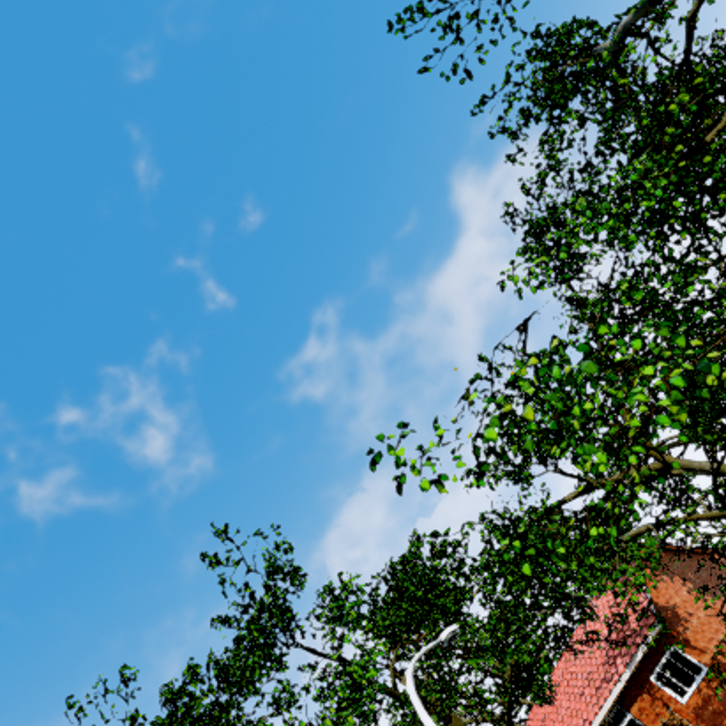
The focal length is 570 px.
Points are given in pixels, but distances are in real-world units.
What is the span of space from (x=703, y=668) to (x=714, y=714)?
5.88 ft

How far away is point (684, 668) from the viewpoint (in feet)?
74.9

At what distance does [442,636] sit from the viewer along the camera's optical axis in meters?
11.6

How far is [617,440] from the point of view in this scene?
644 cm

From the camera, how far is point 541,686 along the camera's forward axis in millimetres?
19836

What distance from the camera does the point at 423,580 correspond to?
18683mm

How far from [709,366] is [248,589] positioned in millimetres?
12146

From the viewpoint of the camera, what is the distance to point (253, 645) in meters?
13.5

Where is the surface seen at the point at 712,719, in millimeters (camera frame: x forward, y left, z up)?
(22135, -13623, -14216)

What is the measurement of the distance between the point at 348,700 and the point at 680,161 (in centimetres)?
1081

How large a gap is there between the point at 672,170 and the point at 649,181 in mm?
529

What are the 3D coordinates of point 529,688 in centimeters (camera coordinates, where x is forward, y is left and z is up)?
(1930, -573, -1155)

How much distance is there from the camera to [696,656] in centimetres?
2252

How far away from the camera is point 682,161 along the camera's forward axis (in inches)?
376

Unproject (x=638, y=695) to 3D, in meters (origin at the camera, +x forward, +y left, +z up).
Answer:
(23.94, -11.66, -14.41)

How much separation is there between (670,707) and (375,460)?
84.9 ft

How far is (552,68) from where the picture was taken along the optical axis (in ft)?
48.5
